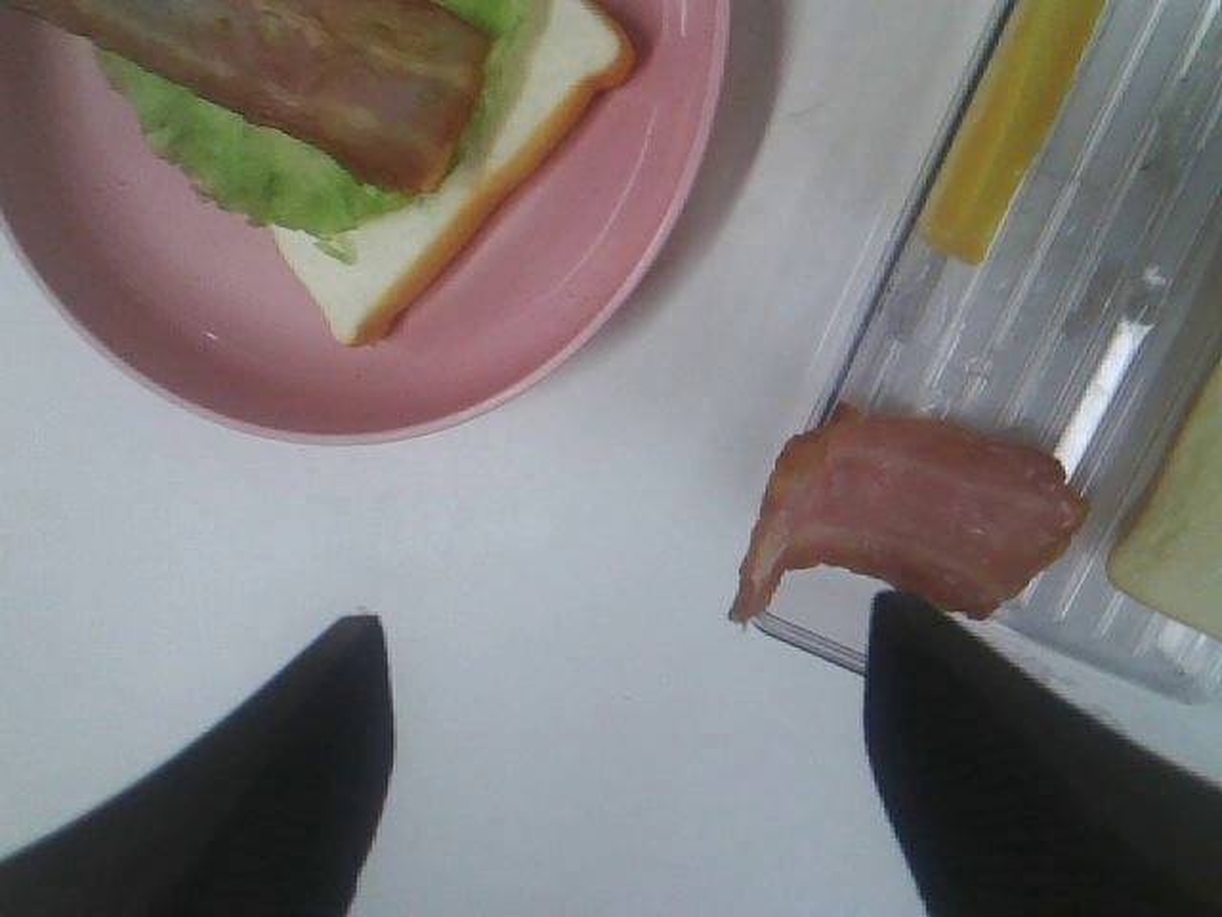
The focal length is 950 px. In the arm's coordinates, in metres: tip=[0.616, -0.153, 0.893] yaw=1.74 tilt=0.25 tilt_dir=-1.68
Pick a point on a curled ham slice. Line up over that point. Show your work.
Curled ham slice: pixel (923, 505)
Spot straight below the gripper: (728, 382)
Offset right in the picture: about 0.053 m
Offset up in the picture: about -0.027 m
Picture right, in the arm's axes = (cos(yaw), sin(yaw)) = (cos(1.74), sin(1.74)) = (-0.168, 0.986)
Picture up, in the arm's axes = (-sin(yaw), cos(yaw)) = (-0.986, -0.168)
Move = offset right * picture right + offset up * picture up = 0.053 * (-0.168, 0.986) + (-0.027) * (-0.986, -0.168) = (0.018, 0.057) m
New position = tip + move = (0.616, -0.153) + (0.018, 0.057) = (0.634, -0.096) m
Length of the move = sqrt(0.018^2 + 0.057^2) = 0.060 m
Lined up before the move (within 0.02 m)? 0.060 >= 0.02, so no
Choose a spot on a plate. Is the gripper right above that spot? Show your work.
Plate: pixel (180, 291)
Spot straight below the gripper: (728, 382)
Offset right in the picture: about -0.155 m
Offset up in the picture: about 0.018 m
Picture right, in the arm's axes = (cos(yaw), sin(yaw)) = (cos(1.74), sin(1.74)) = (-0.168, 0.986)
Picture up, in the arm's axes = (-sin(yaw), cos(yaw)) = (-0.986, -0.168)
Move = offset right * picture right + offset up * picture up = -0.155 * (-0.168, 0.986) + 0.018 * (-0.986, -0.168) = (0.008, -0.156) m
New position = tip + move = (0.616, -0.153) + (0.008, -0.156) = (0.624, -0.309) m
Length of the move = sqrt(0.008^2 + (-0.156)^2) = 0.156 m
Lined up (within 0.02 m)? 0.156 >= 0.02, so no
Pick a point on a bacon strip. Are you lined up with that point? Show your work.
Bacon strip: pixel (375, 81)
Spot straight below the gripper: (728, 382)
Offset right in the picture: about -0.086 m
Offset up in the picture: about 0.074 m
Picture right, in the arm's axes = (cos(yaw), sin(yaw)) = (cos(1.74), sin(1.74)) = (-0.168, 0.986)
Picture up, in the arm's axes = (-sin(yaw), cos(yaw)) = (-0.986, -0.168)
Move = offset right * picture right + offset up * picture up = -0.086 * (-0.168, 0.986) + 0.074 * (-0.986, -0.168) = (-0.059, -0.097) m
New position = tip + move = (0.616, -0.153) + (-0.059, -0.097) = (0.557, -0.250) m
Length of the move = sqrt((-0.059)^2 + (-0.097)^2) = 0.114 m
Lined up (within 0.02 m)? 0.114 >= 0.02, so no
